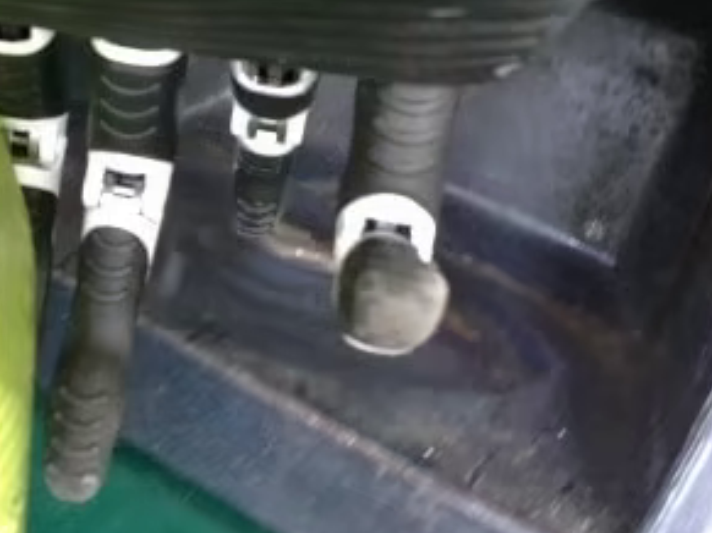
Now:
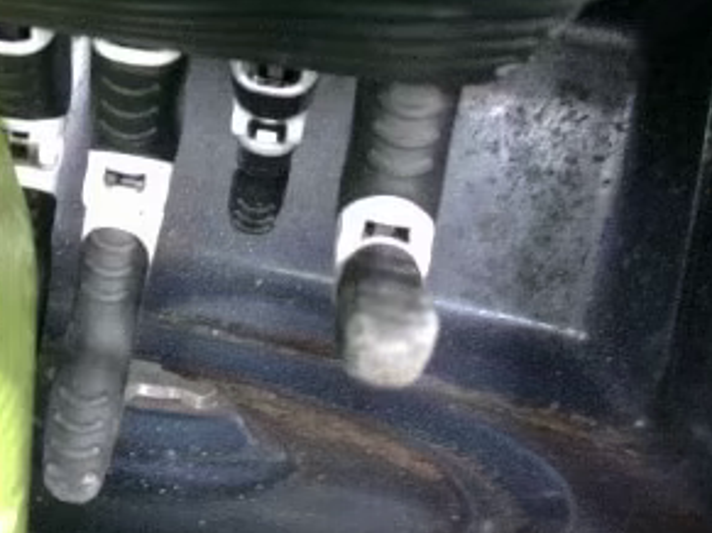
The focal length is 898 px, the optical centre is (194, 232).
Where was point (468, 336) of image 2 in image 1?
[529, 245]
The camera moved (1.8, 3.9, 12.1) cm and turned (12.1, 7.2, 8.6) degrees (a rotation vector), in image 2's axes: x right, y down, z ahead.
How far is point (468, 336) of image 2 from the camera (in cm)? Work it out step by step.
Same point in image 1: (529, 245)
Lens distortion: too large to triangulate
Depth by eye ≈ 34.5 cm
